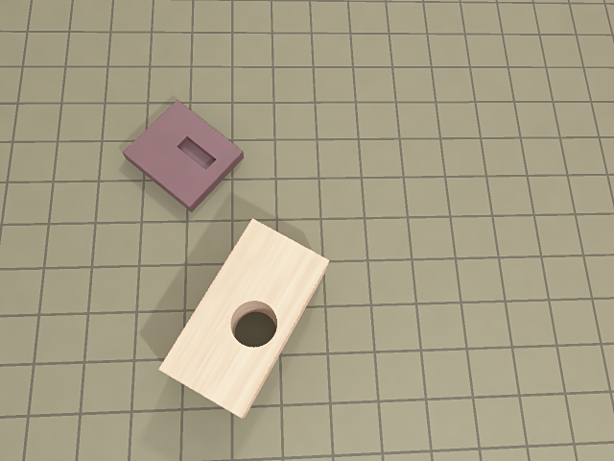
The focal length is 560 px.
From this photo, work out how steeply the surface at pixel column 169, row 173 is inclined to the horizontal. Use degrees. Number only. 0
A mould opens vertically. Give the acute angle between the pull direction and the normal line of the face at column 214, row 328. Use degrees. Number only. 0
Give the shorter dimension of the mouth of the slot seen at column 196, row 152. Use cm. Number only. 1.1
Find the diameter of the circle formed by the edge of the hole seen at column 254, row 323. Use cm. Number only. 2.7
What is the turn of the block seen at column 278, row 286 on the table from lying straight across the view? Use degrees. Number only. 61
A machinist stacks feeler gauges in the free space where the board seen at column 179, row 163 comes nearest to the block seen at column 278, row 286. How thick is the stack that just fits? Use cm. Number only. 4.4
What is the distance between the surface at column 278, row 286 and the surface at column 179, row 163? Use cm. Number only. 11.7
